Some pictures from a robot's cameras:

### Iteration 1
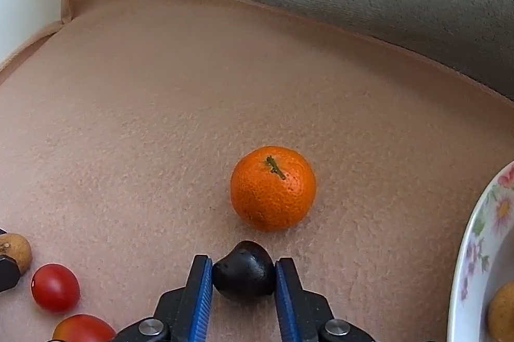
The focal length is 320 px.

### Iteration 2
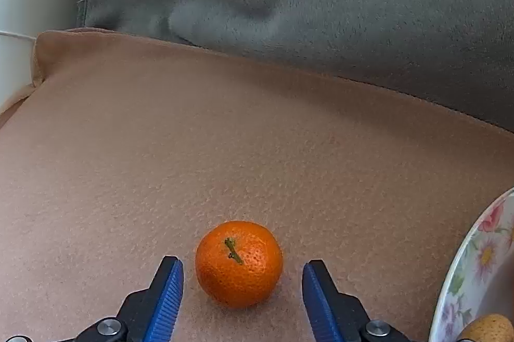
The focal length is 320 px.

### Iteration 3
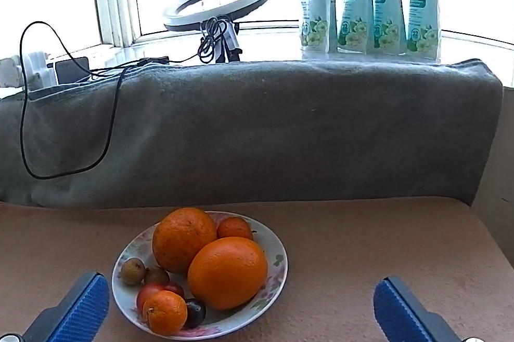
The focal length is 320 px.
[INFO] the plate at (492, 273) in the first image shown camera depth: 0.101 meters.
